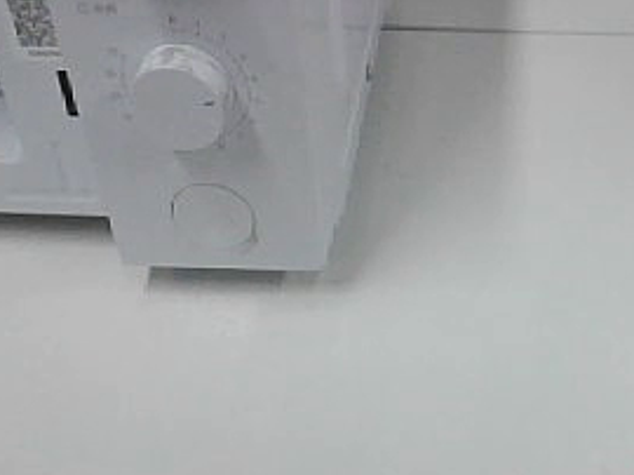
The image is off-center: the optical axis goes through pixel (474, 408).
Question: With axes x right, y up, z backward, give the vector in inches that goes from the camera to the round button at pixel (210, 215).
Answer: (-4.4, 3.2, -19.6)

